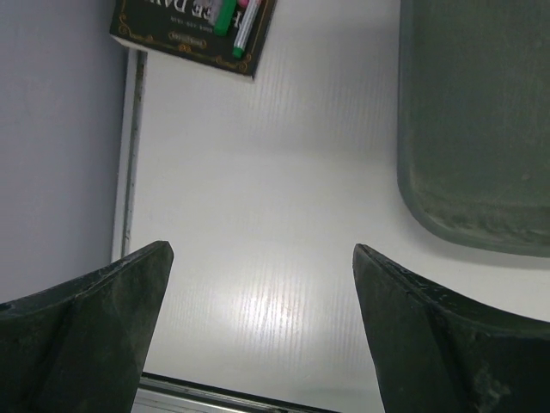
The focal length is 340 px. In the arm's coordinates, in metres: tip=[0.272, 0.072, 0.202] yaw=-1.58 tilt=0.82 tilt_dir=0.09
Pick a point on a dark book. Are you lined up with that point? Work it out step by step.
Dark book: at (174, 27)
Spot straight below the gripper: (298, 217)
Error right in the image ≈ -0.121 m
Error up in the image ≈ 0.186 m
Image right, in the arm's axes = (cos(yaw), sin(yaw)) = (cos(-1.58), sin(-1.58)) = (-0.009, -1.000)
Image up, in the arm's axes = (-sin(yaw), cos(yaw)) = (1.000, -0.009)
Move = error right × image right + error up × image up = -0.121 × (-0.009, -1.000) + 0.186 × (1.000, -0.009) = (0.187, 0.119) m
New position = tip + move = (0.272, 0.072) + (0.187, 0.119) = (0.459, 0.191) m
Length of the move = √(0.187² + 0.119²) = 0.222 m
Lined up (within 0.02 m)? 0.222 ≥ 0.02, so no
